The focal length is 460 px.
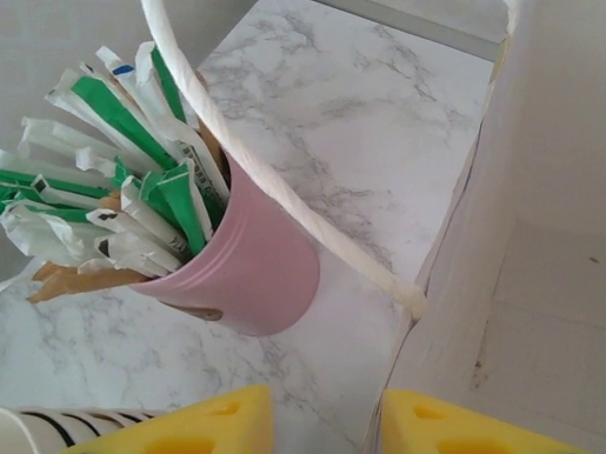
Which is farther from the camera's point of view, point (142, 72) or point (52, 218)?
point (142, 72)

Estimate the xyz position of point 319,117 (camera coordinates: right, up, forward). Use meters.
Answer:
(0.017, 0.113, 0.475)

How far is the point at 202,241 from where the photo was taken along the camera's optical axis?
0.258 m

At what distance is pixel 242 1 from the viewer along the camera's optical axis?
2.084ft

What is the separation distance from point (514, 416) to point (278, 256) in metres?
0.197

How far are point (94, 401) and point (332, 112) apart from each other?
35.8 centimetres

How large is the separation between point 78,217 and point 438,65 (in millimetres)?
362

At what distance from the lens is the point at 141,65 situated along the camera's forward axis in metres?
0.245

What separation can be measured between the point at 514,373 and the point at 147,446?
1.026 ft

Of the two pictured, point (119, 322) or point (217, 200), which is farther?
point (119, 322)

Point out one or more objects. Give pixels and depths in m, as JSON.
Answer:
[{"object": "pink cup", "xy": [244, 268], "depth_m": 0.295}]

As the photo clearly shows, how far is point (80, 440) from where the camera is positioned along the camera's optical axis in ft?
0.650

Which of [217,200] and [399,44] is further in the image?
[399,44]

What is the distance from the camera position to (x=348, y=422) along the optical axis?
1.135 ft

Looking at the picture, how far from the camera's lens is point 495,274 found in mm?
340

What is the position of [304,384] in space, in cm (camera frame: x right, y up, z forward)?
(0.1, -12.6, 37.0)

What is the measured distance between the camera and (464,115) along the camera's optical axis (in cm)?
41.8

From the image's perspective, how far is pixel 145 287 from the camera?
0.271 metres
